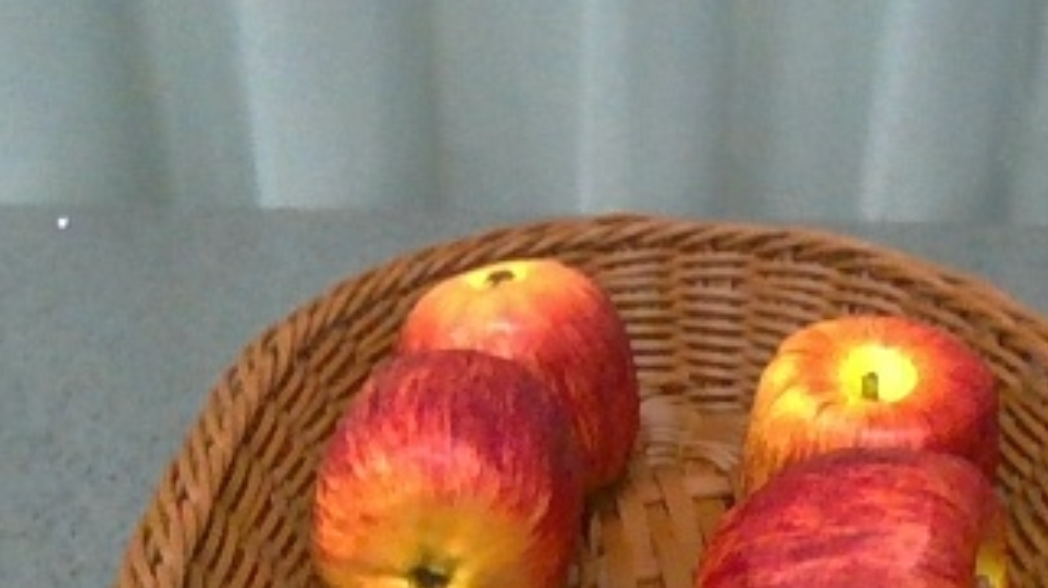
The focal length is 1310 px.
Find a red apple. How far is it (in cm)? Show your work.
Pixel: (537, 311)
Opposite edges: (446, 278), (639, 418)
Apparent span = √((639 - 446)² + (418 - 278)²) = 238 px
True span ≈ 6.7 cm
Distance from the camera = focal length × true span / apparent span = 1310 × 6.7 / 238 = 36.9 cm
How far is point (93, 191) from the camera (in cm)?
66.6
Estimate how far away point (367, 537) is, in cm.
29.3
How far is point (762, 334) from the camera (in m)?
0.431
